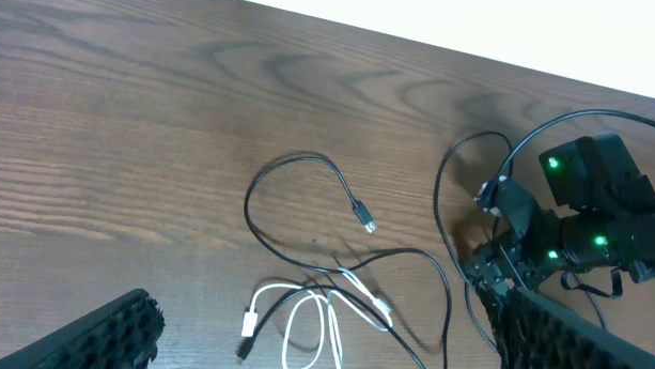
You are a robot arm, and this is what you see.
The point at [244, 196] appears at a camera distance of 17 in.
The point at [154, 219] appears at a camera distance of 16 in.
The point at [191, 342] appears at a camera distance of 15 in.
The point at [312, 114] appears at a camera distance of 19 in.
The point at [273, 283] appears at a camera distance of 17 in.
The point at [129, 261] appears at a camera distance of 15 in.
The distance from the point at [36, 64] to the point at [191, 342] is 15 in.
The range from the camera to the point at [36, 64] is 16 in.
